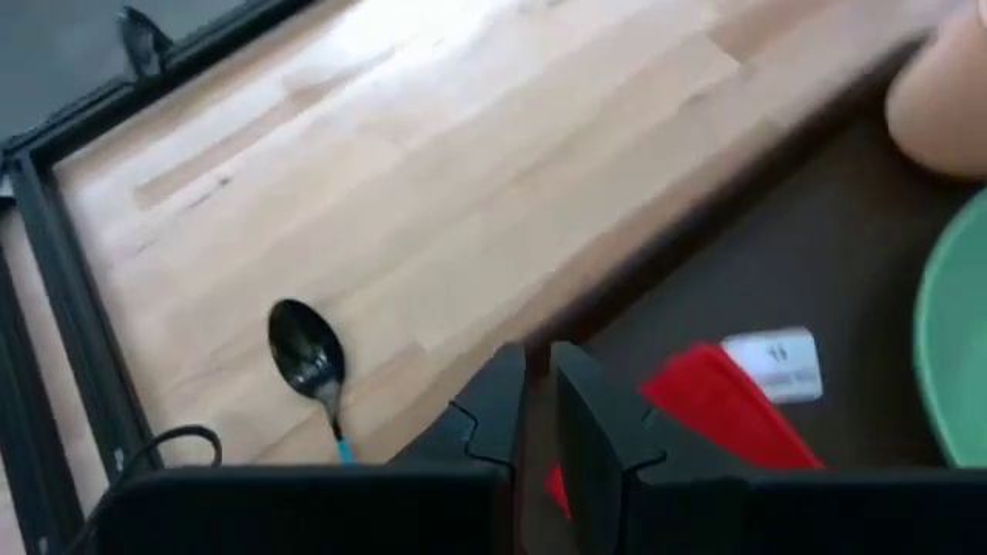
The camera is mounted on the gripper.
**Would pulling the small white tag at x=776, y=356 to the right bring it closer to the centre of the photo?
A: yes B: no**
B

**If a crop mistakenly cut the small white tag at x=776, y=356 out of the photo, which half was kept, right or left?
A: left B: right**
A

